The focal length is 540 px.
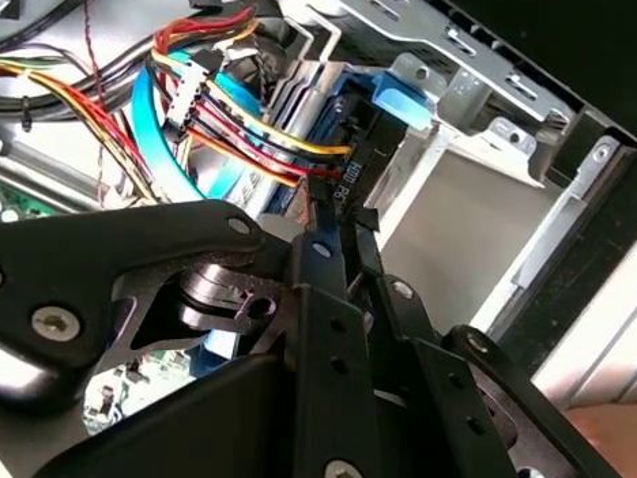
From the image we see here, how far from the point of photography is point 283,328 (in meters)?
0.09

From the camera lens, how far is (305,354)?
8.1 cm

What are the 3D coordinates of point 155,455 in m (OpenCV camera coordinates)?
(-0.020, 0.026, 0.063)

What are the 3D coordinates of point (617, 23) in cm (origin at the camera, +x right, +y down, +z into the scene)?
(7.8, -5.6, 14.5)

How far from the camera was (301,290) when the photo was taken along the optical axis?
98 millimetres

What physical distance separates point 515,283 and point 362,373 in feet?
0.34

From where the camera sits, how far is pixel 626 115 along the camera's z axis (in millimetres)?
153

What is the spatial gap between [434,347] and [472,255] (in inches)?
4.87

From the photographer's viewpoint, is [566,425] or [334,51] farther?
[334,51]

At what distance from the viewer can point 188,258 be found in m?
0.10

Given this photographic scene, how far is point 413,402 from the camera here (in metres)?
0.09

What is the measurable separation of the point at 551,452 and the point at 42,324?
0.09m

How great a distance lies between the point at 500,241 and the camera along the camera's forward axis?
19.7cm

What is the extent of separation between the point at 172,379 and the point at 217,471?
0.28 m

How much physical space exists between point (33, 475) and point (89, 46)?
26.4cm

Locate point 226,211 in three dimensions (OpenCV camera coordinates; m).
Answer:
(-0.019, -0.006, 0.112)

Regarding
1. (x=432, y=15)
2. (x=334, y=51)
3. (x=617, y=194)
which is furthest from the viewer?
(x=334, y=51)

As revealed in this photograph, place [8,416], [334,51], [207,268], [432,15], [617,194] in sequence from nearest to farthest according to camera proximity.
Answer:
[8,416] < [207,268] < [432,15] < [617,194] < [334,51]

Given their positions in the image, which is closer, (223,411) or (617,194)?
(223,411)

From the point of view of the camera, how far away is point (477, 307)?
0.18 metres

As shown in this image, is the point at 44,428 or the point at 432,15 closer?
the point at 44,428

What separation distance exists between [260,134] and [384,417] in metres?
0.10

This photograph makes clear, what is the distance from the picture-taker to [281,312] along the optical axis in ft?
0.33
